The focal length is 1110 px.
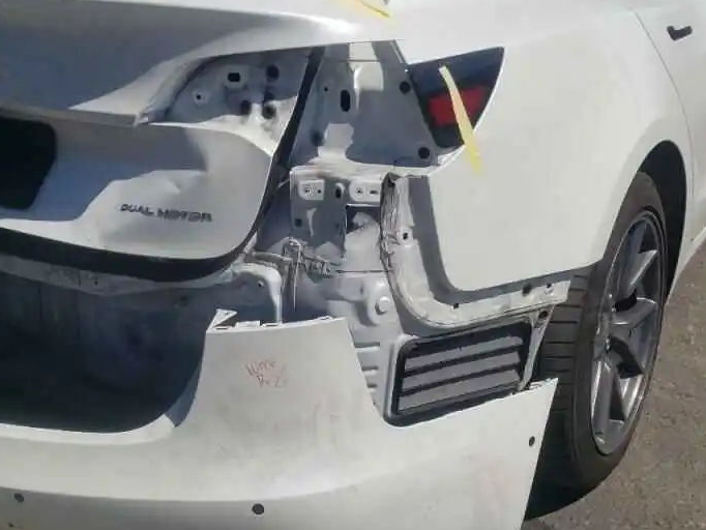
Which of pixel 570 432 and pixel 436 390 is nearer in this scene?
pixel 436 390

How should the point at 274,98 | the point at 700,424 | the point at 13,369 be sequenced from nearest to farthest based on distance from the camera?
the point at 274,98, the point at 13,369, the point at 700,424

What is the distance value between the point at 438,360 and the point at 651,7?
1233mm

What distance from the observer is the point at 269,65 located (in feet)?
6.21

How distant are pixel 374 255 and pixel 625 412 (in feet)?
3.93

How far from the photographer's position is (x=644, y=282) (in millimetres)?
2858

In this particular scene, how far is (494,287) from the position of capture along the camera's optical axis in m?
2.03

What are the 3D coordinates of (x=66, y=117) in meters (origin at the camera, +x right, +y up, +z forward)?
(-0.54, 0.28, 2.03)

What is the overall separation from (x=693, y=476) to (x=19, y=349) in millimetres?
1658

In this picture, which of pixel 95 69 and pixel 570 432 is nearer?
pixel 95 69

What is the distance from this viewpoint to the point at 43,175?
6.89 feet

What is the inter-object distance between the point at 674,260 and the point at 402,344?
1411mm

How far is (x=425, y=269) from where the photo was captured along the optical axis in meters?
1.93

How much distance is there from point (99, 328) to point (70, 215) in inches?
9.6

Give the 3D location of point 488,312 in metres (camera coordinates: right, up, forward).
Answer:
(0.24, -0.08, 2.04)

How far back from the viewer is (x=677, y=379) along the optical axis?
335 cm

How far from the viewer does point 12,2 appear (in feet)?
6.74

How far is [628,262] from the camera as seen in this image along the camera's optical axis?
267 centimetres

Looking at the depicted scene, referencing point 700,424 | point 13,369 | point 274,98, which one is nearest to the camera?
point 274,98

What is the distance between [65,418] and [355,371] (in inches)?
27.7

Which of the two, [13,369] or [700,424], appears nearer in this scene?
[13,369]

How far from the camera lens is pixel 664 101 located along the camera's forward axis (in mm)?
2657

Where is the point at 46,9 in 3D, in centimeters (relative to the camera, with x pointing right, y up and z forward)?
(-58, 48, 202)
